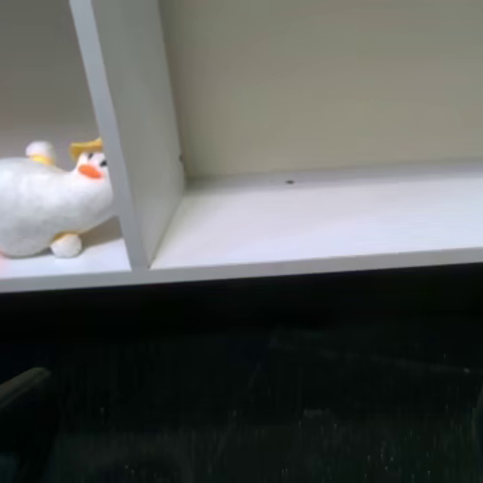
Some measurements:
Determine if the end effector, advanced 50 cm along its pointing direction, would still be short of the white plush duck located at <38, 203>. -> No.
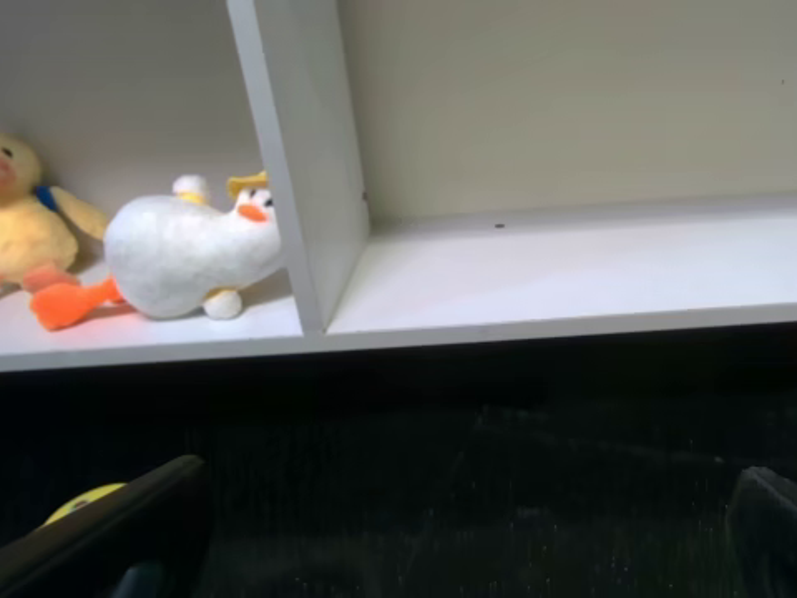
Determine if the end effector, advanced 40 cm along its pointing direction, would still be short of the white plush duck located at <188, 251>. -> No.
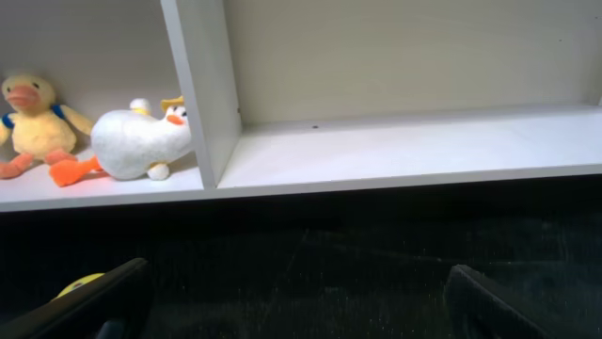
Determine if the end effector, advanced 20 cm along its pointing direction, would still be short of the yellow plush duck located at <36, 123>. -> Yes.
